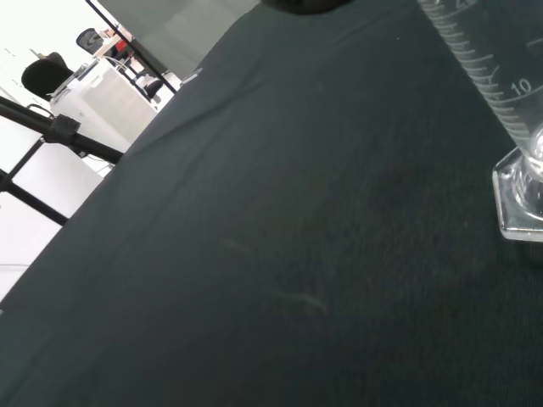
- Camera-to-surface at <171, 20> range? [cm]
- 229.1 cm.
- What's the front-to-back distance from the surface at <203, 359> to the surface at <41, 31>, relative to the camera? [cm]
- 733.8 cm.
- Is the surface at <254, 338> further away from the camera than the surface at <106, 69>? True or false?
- False.
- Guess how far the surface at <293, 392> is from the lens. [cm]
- 18.6 cm.
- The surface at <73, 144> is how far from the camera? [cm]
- 71.3 cm.
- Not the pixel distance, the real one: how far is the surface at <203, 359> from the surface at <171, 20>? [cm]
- 227.2 cm.
